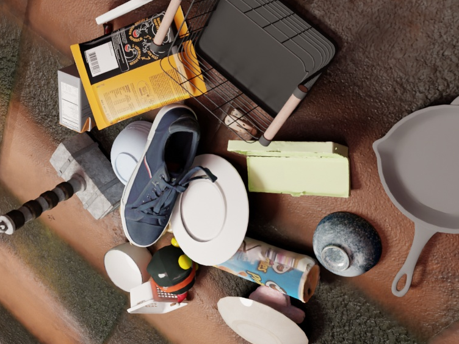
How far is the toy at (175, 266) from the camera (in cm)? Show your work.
Edge pixels: (172, 238), (172, 298)
Actual span ≈ 12.6 cm
Apparent span = 298 - 238 = 60 px
Focal length ≈ 560 px
Depth = focal length * actual span / apparent span = 560 * 12.6 / 60 = 117.6 cm
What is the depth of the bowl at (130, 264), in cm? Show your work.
Edge pixels: (127, 242), (127, 292)
Actual span ≈ 11.3 cm
Apparent span = 292 - 242 = 50 px
Depth = focal length * actual span / apparent span = 560 * 11.3 / 50 = 126.6 cm
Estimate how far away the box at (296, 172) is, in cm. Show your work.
Edge pixels: (227, 149), (347, 152)
Actual span ≈ 19.8 cm
Apparent span = sqrt((347 - 227)^2 + (152 - 149)^2) = 120 px
Depth = focal length * actual span / apparent span = 560 * 19.8 / 120 = 92.4 cm
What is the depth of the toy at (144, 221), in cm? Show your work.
Edge pixels: (120, 214), (171, 214)
Actual span ≈ 10.6 cm
Apparent span = 171 - 120 = 51 px
Depth = focal length * actual span / apparent span = 560 * 10.6 / 51 = 116.4 cm
